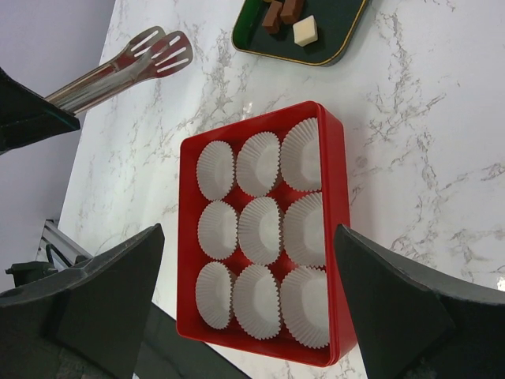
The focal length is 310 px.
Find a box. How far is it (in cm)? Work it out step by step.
Location: (341, 205)
Opposite edges: (254, 118), (268, 356)
Apparent size = √((268 - 254)² + (356 - 118)²) = 238 px
Real size ≈ 24.9 cm
Depth = focal length · real size / apparent size = 310 · 24.9 / 238 = 32.4 cm
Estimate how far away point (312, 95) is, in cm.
37.6
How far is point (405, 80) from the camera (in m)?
0.314
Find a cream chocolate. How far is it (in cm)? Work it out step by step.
Location: (305, 30)
Opposite edges: (293, 35), (317, 27)
Apparent size = √((317 - 293)² + (35 - 27)²) = 25 px
Real size ≈ 2.9 cm
Depth = focal length · real size / apparent size = 310 · 2.9 / 25 = 36.0 cm
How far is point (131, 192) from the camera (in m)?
0.575
